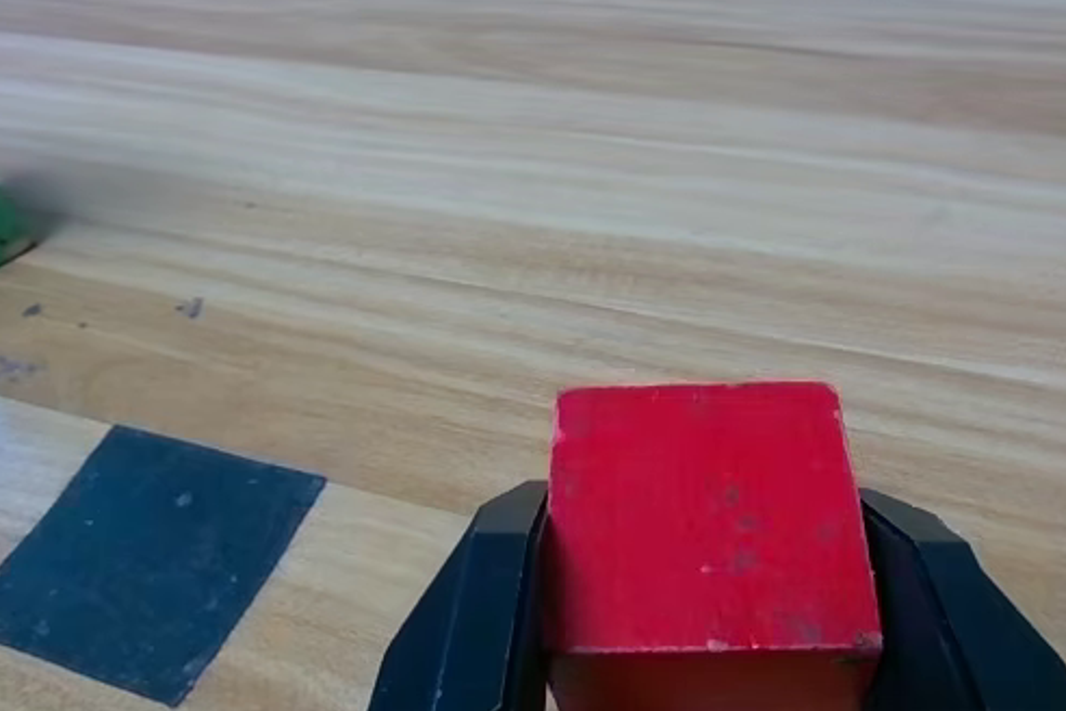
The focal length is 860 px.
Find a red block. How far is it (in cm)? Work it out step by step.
Location: (709, 590)
Edge pixels: (547, 573), (870, 566)
Size in pixels = sqrt((870 - 547)^2 + (573 - 566)^2) = 323 px
True size ≈ 4.0 cm
Distance = focal length * true size / size in pixels = 860 * 4.0 / 323 = 10.7 cm
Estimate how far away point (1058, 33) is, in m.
0.231
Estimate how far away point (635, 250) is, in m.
0.203
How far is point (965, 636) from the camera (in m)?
0.091
